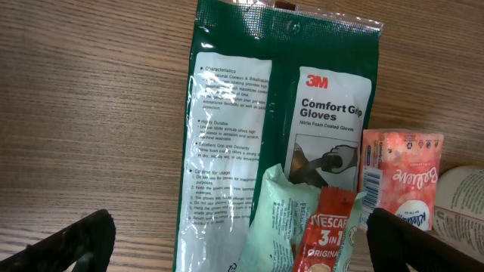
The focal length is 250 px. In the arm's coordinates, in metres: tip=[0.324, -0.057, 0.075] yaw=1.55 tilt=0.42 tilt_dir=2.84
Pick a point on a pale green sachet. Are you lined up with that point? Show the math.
Pale green sachet: pixel (288, 199)
Spot straight below the gripper: (228, 180)
Gap right in the picture ≈ 0.033 m
Gap up in the picture ≈ -0.005 m
Picture right, in the arm's axes = (cos(yaw), sin(yaw)) = (cos(1.55), sin(1.55)) = (0.021, 1.000)
Picture up, in the arm's axes = (-sin(yaw), cos(yaw)) = (-1.000, 0.021)
Move = gap right · picture right + gap up · picture up = 0.033 · (0.021, 1.000) + (-0.005) · (-1.000, 0.021) = (0.006, 0.033) m
Target = tip + move = (0.324, -0.057) + (0.006, 0.033) = (0.330, -0.024) m
Distance to move = √(0.006² + 0.033²) = 0.034 m
Lined up (within 0.02 m)? 0.034 ≥ 0.02, so no
